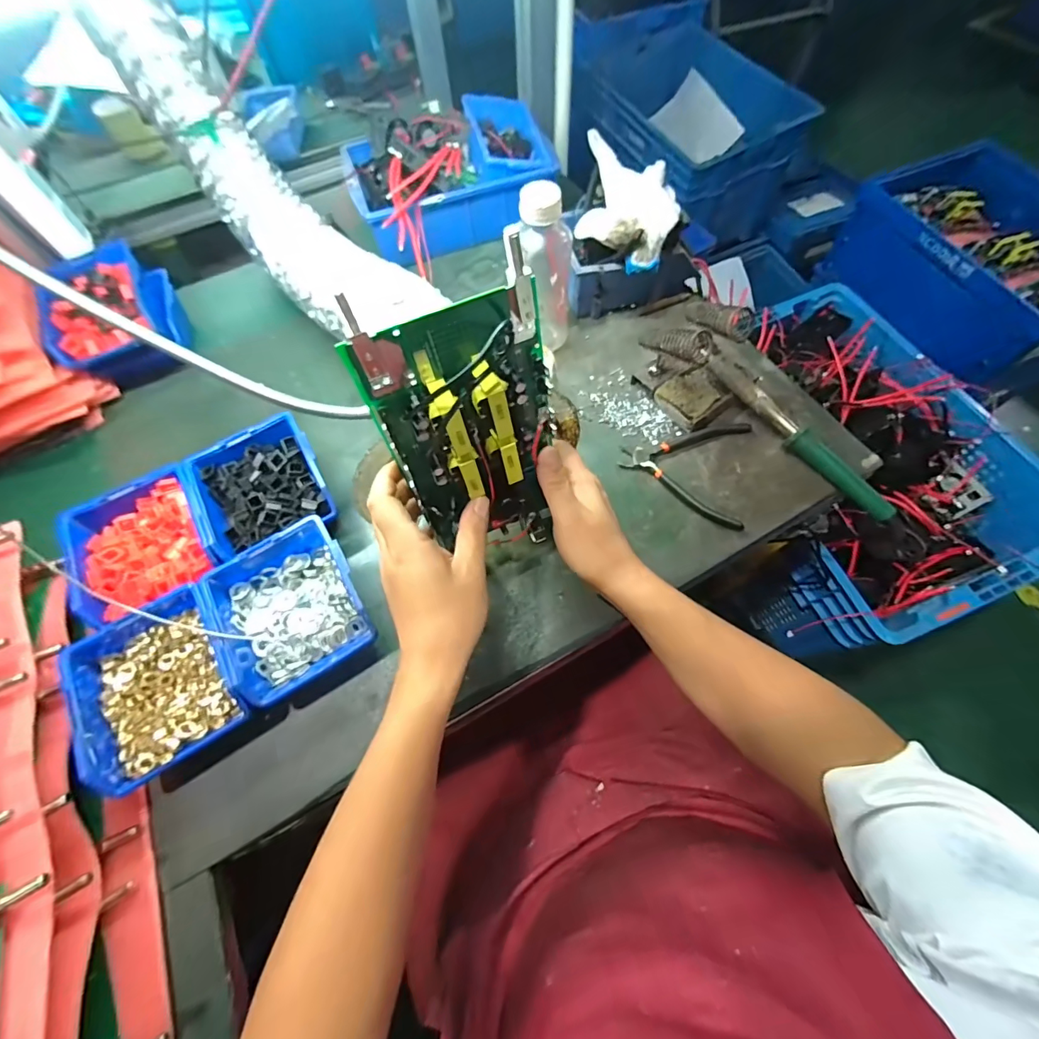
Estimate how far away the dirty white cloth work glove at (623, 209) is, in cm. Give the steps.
Edge pixels: (592, 128), (651, 268)
Actual size across the view ≈ 17.7 cm
Size in the image = √((651 − 592)² + (268 − 128)²) = 152 px
Focal length ≈ 450 px
Depth = focal length × actual size ÷ size in the image = 450 × 17.7 ÷ 152 = 52.4 cm
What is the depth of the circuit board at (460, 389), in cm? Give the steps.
Edge pixels: (506, 228), (506, 528)
Actual size across the view ≈ 22.0 cm
Size in the image = 528 − 228 = 300 px
Depth = focal length × actual size ÷ size in the image = 450 × 22.0 ÷ 300 = 33.0 cm
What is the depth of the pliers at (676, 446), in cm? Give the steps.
Edge pixels: (622, 448), (743, 530)
Actual size across the view ≈ 16.3 cm
Size in the image = √((743 − 622)² + (530 − 448)²) = 146 px
Depth = focal length × actual size ÷ size in the image = 450 × 16.3 ÷ 146 = 50.2 cm
